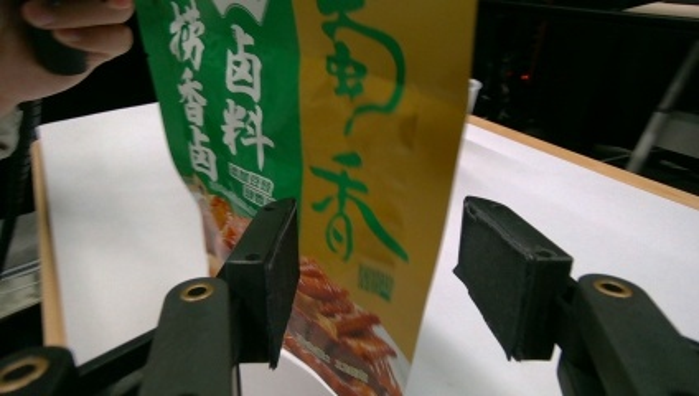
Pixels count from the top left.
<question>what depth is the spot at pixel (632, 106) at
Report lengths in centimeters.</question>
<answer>168.0 cm</answer>
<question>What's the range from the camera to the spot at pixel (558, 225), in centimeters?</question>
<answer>32.9 cm</answer>
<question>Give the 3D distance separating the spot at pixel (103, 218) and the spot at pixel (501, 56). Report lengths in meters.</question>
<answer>1.964 m</answer>
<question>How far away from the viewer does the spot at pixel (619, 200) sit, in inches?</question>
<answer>14.3 in</answer>
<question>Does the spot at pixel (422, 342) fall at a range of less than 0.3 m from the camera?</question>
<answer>yes</answer>
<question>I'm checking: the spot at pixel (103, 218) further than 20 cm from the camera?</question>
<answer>yes</answer>
